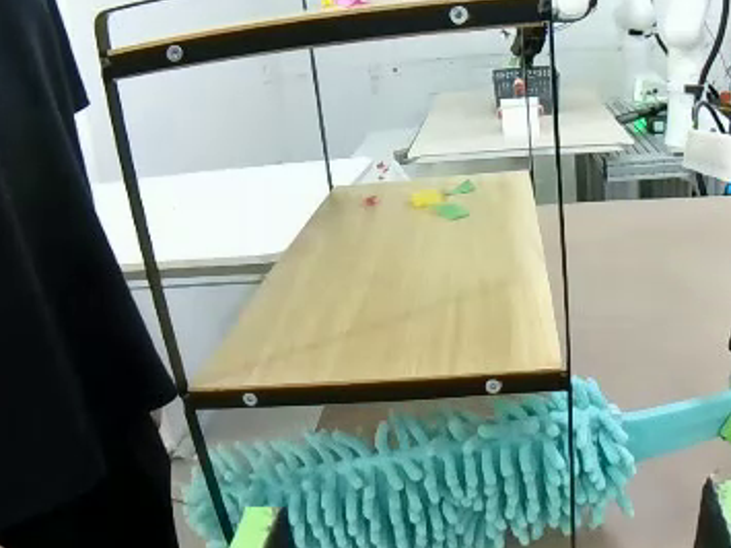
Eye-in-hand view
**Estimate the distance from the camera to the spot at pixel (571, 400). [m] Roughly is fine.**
Estimated at 0.41 m.

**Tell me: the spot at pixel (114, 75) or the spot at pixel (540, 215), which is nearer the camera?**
Closer: the spot at pixel (114, 75)

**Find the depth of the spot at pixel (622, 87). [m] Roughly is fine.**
Looks like 3.17 m.

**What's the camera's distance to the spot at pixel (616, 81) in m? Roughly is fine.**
Roughly 3.18 m.

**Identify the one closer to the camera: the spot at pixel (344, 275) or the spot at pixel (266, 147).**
The spot at pixel (344, 275) is nearer the lens.

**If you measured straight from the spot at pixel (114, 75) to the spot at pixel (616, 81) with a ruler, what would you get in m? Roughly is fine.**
About 3.21 m, straight-line.

